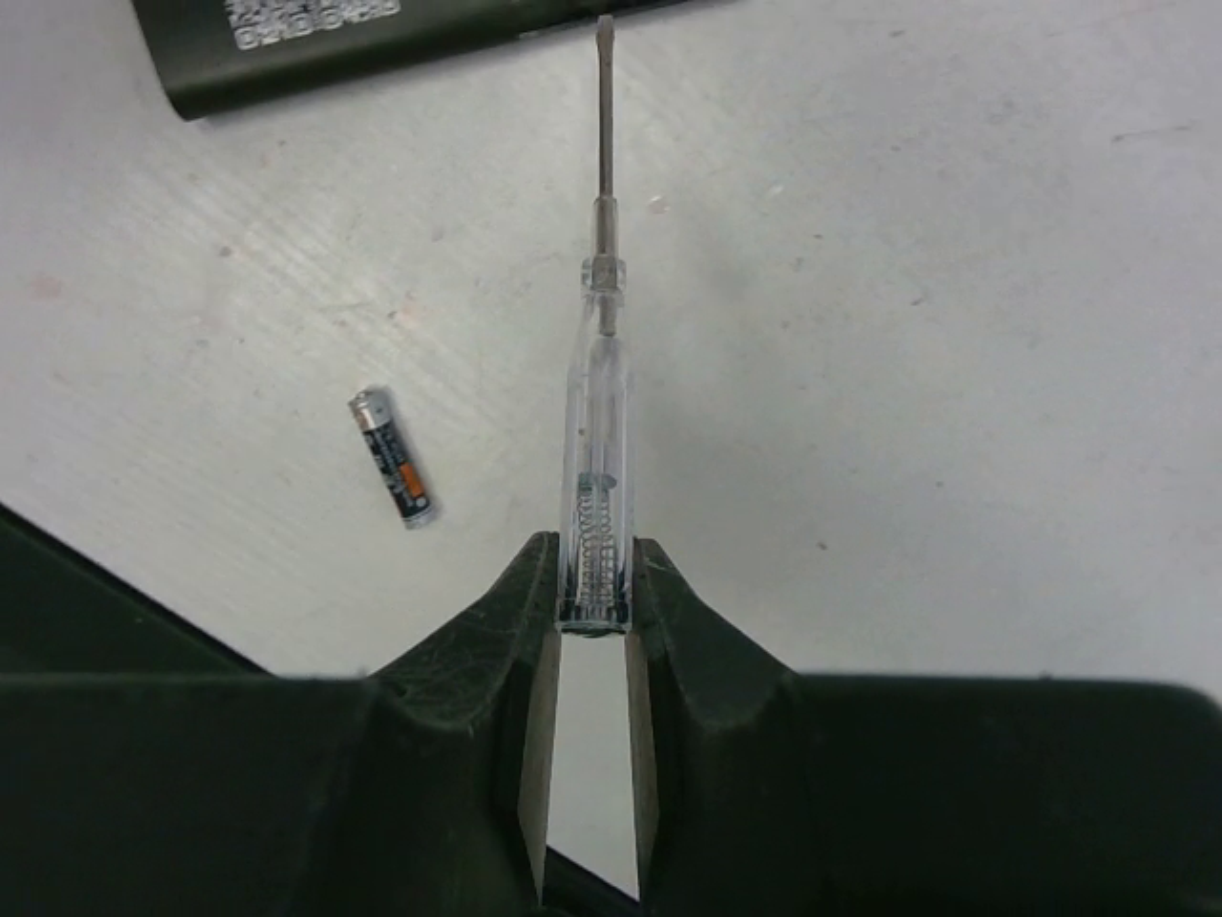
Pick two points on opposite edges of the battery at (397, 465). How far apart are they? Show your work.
Real size: about 4.3 cm
Opposite edges: (365, 391), (424, 524)
Size in pixels = sqrt((424 - 365)^2 + (524 - 391)^2) = 145 px
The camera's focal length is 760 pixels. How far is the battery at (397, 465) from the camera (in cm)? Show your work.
Distance = focal length * real size / size in pixels = 760 * 4.3 / 145 = 22.5 cm
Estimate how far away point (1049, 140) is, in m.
0.21
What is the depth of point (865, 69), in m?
0.20
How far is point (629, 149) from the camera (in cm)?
20.6
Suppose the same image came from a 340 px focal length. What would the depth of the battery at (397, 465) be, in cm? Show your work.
Distance = focal length * real size / size in pixels = 340 * 4.3 / 145 = 10.1 cm
